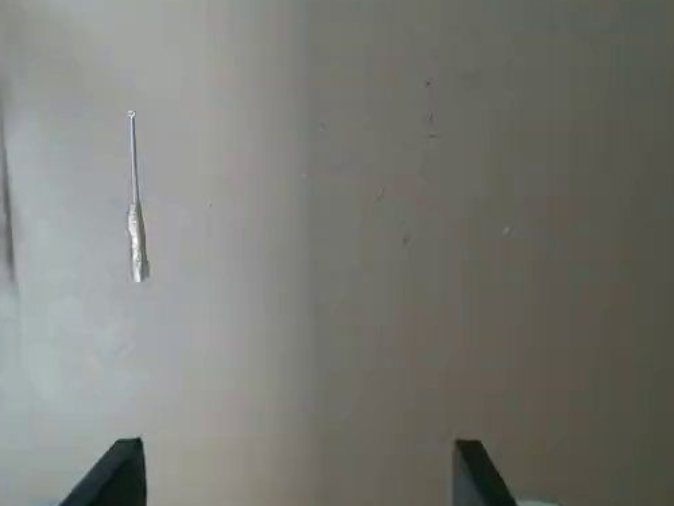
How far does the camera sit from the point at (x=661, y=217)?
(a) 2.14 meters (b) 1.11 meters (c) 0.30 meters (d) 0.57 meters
d
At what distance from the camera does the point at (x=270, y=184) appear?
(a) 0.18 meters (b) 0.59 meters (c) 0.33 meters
b
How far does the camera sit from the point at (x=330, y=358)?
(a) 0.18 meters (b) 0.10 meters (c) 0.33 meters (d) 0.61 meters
d
